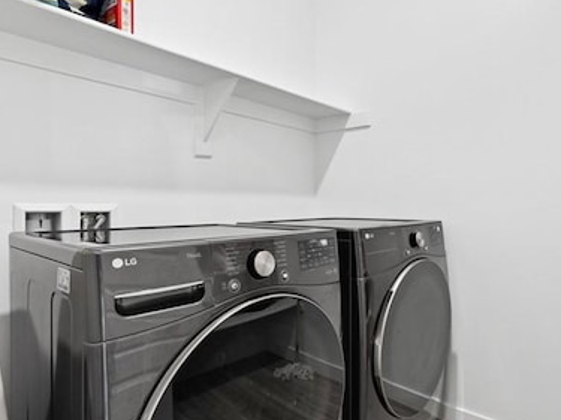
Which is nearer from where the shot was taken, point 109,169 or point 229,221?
point 109,169

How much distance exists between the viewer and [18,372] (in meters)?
1.22

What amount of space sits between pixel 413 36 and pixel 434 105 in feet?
1.22

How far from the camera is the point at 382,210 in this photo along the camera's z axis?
197cm

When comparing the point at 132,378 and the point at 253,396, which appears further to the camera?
the point at 253,396

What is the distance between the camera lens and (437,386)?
1590mm

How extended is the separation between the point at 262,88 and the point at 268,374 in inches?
47.2

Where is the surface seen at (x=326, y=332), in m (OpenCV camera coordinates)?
(0.14, 0.34, 1.10)

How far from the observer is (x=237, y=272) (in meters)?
0.91

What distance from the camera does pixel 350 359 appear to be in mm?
1260

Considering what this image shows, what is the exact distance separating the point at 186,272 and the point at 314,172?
157 cm

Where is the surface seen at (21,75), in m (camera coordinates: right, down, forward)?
(-0.76, -0.41, 1.40)

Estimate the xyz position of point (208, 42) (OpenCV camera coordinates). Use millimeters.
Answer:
(-296, -751, 1875)

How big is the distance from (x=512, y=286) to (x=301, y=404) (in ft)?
3.42

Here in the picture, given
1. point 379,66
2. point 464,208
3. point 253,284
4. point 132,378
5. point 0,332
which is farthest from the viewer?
point 379,66

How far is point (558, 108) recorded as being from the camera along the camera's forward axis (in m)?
1.38

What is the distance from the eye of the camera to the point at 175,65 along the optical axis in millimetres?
1557

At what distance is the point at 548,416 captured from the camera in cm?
140

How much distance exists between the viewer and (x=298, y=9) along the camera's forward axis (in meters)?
2.27

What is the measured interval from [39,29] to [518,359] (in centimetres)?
204

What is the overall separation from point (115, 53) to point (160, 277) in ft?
3.22

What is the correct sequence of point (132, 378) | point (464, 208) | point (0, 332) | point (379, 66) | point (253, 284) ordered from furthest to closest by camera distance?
point (379, 66) → point (464, 208) → point (0, 332) → point (253, 284) → point (132, 378)

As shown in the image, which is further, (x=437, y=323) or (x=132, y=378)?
(x=437, y=323)
